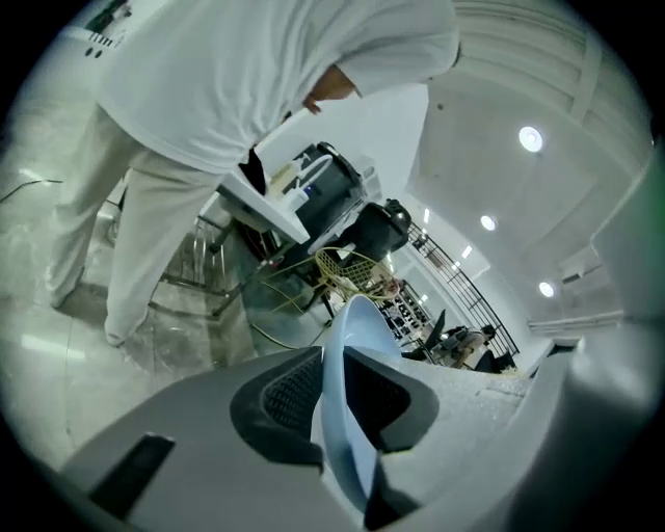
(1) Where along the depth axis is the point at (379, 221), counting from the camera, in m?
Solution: The camera is 1.19 m from the point at (379, 221).
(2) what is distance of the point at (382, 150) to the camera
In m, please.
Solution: Looks like 2.26 m.
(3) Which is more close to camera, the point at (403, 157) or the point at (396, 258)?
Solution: The point at (403, 157) is closer to the camera.
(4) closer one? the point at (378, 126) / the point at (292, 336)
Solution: The point at (292, 336) is closer to the camera.
